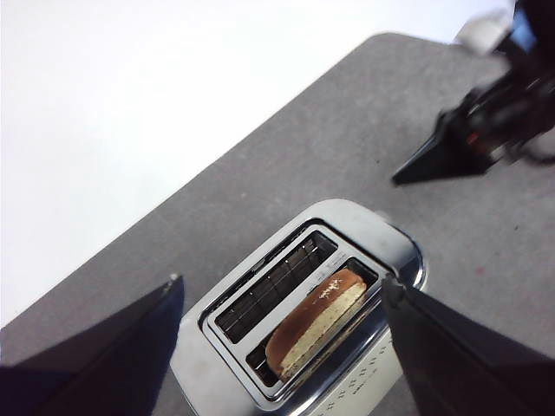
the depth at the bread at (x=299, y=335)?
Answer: The distance from the camera to the bread at (x=299, y=335) is 12.2 inches.
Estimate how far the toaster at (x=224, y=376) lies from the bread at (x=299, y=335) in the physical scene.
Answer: The Euclidean distance from the bread at (x=299, y=335) to the toaster at (x=224, y=376) measures 3.4 inches.
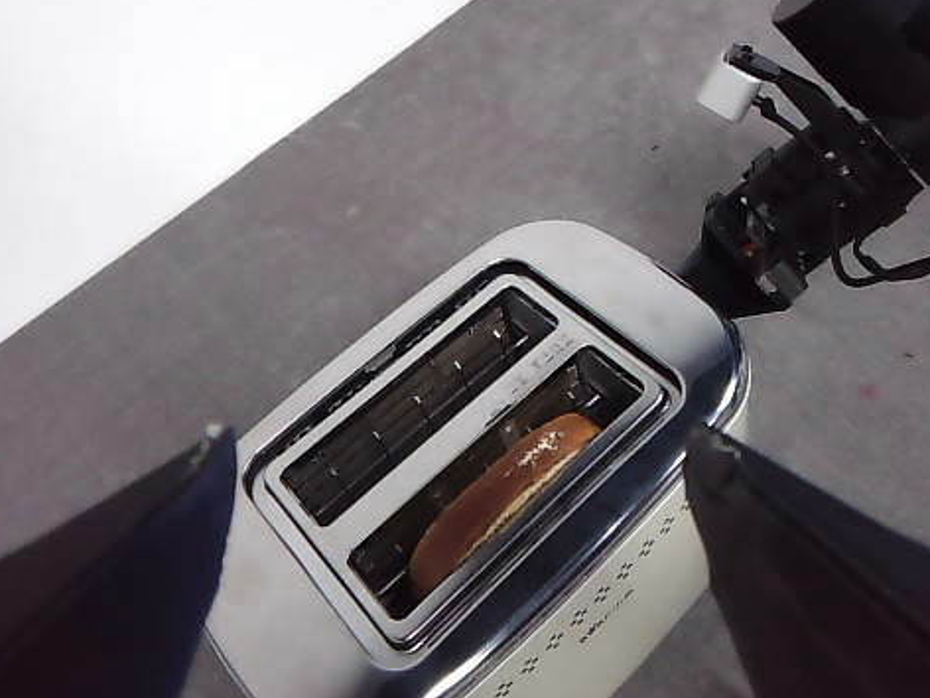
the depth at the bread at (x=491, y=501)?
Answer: The distance from the camera to the bread at (x=491, y=501) is 14.4 inches.
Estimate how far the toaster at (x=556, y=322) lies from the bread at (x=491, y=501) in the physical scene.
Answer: The Euclidean distance from the bread at (x=491, y=501) to the toaster at (x=556, y=322) measures 3.7 inches.
